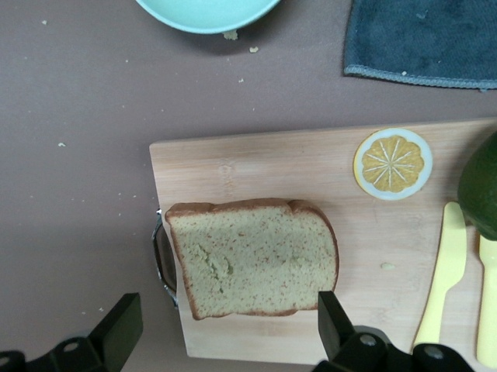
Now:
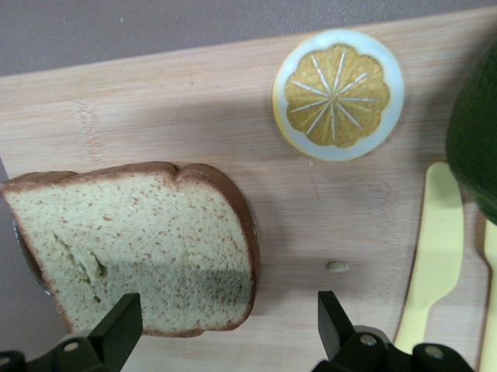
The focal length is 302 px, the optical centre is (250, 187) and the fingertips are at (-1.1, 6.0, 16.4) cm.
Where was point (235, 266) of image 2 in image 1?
[325, 265]
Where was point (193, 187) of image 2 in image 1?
[304, 215]
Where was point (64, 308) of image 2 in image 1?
[194, 297]
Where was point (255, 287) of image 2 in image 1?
[337, 278]
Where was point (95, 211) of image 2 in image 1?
[234, 230]
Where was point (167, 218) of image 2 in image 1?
[284, 234]
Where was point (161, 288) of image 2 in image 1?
[272, 281]
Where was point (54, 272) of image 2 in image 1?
[193, 271]
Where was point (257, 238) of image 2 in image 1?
[336, 247]
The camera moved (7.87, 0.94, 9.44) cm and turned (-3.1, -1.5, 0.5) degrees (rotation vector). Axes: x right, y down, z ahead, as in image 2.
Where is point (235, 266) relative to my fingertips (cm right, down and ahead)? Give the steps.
Same point in image 1: (325, 265)
Lens distortion: small
With the camera's turn undone = (325, 265) rotated by (3.1, 1.5, -0.5) degrees = (333, 248)
Disparity in x = 333 - 235 = 98 px
Pixels from centre = 333 - 250 = 83 px
Depth = (focal length * move right - pixels from centre * move ahead) / disparity = (302 * 7.87 - 83 * 9.44) / 98 = (2376.74 - 783.52) / 98 = 1593.22 / 98 = 16.3 cm
Right of the camera = (x - centre x) * depth / focal length = (235 - 250) * 16.3 / 302 = -0.8 cm
Down from the camera = (y - centre y) * depth / focal length = (266 - 187) * 16.3 / 302 = 4.3 cm
Offset = (right, down, depth) - fingertips = (-0.8, 4.3, 16.3) - (-1.1, 6.0, 16.4) = (0.3, -1.7, -0.1) cm
Between the fingers? maybe
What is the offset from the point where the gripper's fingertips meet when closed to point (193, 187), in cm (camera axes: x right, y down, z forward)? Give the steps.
Same point in image 1: (304, 215)
Lens distortion: small
With the camera's turn undone = (304, 215) rotated by (3.1, 1.5, -0.5) degrees = (312, 198)
Disparity in x = 312 - 193 = 119 px
Pixels from centre = 312 - 250 = 62 px
Depth = (focal length * move right - pixels from centre * move ahead) / disparity = (302 * 7.87 - 62 * 9.44) / 119 = (2376.74 - 585.28) / 119 = 1791.46 / 119 = 15.1 cm
Right of the camera = (x - centre x) * depth / focal length = (193 - 250) * 15.1 / 302 = -2.8 cm
Down from the camera = (y - centre y) * depth / focal length = (187 - 187) * 15.1 / 302 = 0.0 cm
Offset = (right, down, depth) - fingertips = (-2.8, 0.0, 15.1) - (-1.1, 6.0, 16.4) = (-1.7, -6.0, -1.3) cm
Between the fingers? no
